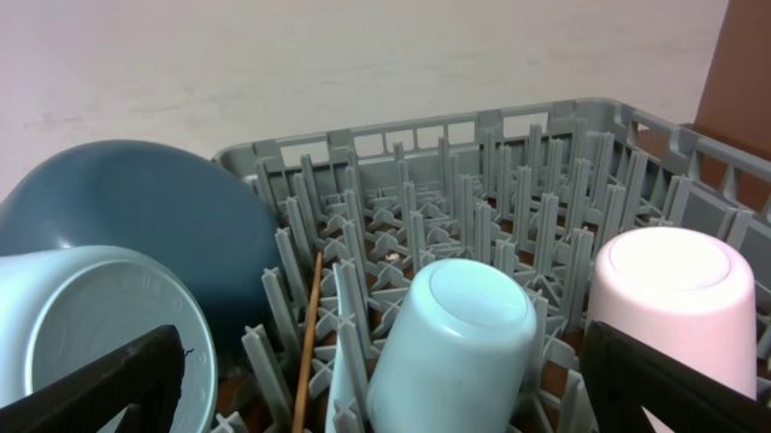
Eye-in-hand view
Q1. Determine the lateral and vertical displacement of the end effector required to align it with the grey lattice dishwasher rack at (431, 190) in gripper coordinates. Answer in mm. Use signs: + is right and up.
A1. [61, -109]

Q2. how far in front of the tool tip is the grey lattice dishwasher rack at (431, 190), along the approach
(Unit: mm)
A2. 397

